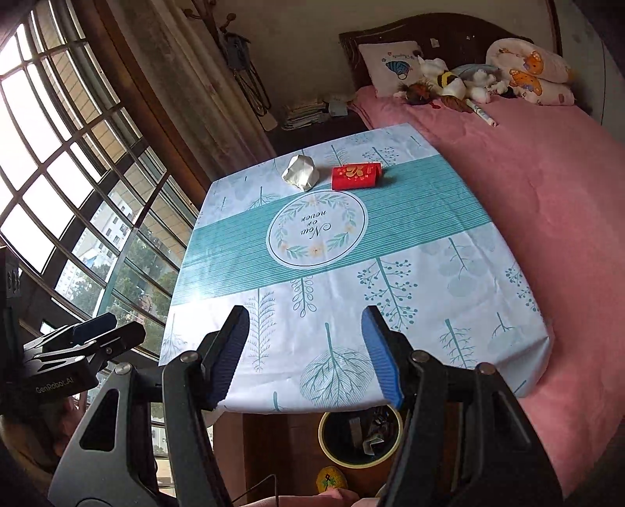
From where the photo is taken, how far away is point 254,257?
470mm

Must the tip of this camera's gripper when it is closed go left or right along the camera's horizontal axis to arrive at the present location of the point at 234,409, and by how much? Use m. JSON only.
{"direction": "left", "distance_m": 0.110}

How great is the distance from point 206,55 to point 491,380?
4.133 feet

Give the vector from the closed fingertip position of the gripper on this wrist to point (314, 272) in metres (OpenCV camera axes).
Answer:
(0.012, 0.012, 0.270)

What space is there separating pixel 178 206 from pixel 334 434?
41.98 inches

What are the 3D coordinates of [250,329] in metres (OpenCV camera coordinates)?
(-0.091, 0.141, 0.369)

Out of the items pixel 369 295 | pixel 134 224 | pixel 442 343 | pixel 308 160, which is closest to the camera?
pixel 442 343

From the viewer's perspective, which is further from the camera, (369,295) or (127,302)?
(127,302)

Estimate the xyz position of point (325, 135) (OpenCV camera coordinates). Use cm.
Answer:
(10.5, -60.2, 124.1)

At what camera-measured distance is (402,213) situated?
414mm

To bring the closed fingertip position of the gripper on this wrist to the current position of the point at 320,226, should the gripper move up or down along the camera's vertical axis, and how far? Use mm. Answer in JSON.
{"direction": "up", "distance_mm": 69}

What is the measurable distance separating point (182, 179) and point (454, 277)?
106.5cm

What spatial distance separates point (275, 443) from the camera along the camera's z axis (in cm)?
71.5

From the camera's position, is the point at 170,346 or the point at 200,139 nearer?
the point at 170,346

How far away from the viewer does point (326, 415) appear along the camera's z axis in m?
0.562

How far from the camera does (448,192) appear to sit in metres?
0.405

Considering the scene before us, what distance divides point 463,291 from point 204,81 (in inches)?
46.54

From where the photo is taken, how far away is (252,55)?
1.081 metres

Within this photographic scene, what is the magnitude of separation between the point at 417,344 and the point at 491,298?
5.11 inches

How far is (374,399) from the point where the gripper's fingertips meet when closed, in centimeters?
21.3

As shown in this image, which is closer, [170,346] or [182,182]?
[170,346]

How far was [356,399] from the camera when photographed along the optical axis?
0.823 ft

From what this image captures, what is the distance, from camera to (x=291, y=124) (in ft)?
4.158

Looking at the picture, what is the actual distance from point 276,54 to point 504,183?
1.375 metres

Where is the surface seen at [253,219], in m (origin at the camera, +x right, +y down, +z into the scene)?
(-0.122, -0.055, 0.547)

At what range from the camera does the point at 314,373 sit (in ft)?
0.958

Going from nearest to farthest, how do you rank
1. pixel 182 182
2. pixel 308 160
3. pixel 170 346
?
pixel 170 346
pixel 308 160
pixel 182 182
